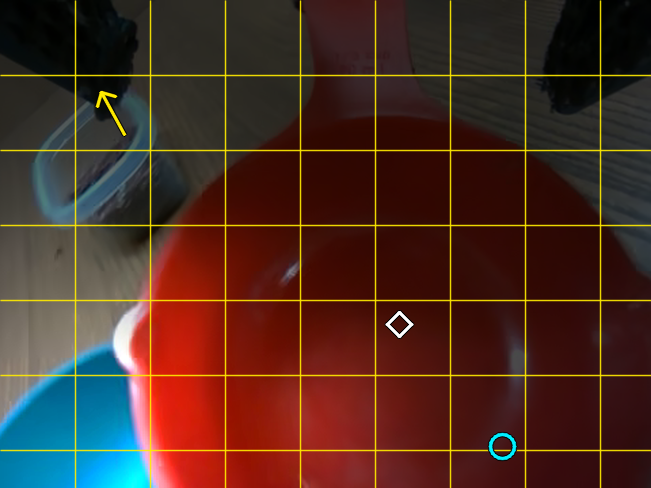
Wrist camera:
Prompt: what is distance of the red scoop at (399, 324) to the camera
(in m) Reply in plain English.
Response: I'd estimate 0.203 m.

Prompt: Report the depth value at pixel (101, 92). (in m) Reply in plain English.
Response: Maybe 0.090 m.

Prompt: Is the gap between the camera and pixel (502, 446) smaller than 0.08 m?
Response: No.

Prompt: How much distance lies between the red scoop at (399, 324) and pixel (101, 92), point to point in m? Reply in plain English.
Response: approx 0.154 m

